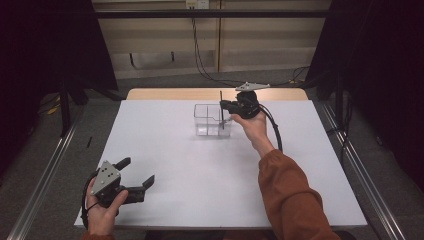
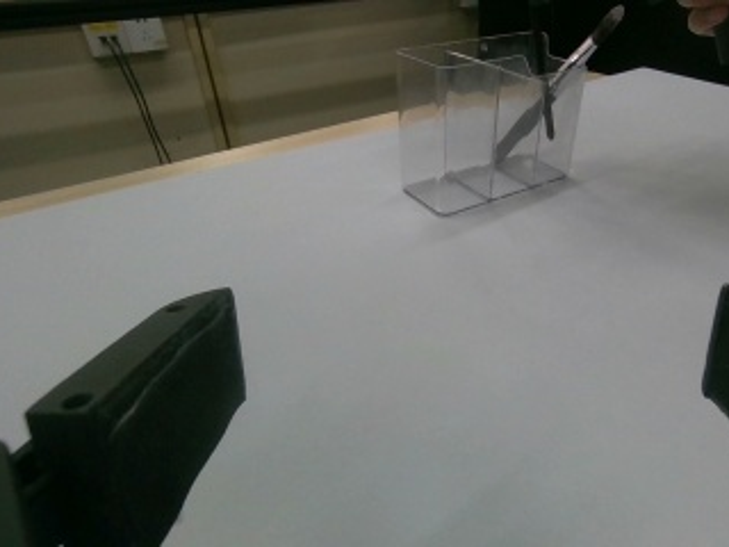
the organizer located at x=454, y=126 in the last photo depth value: 30.7 cm
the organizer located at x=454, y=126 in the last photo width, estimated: 12.7 cm
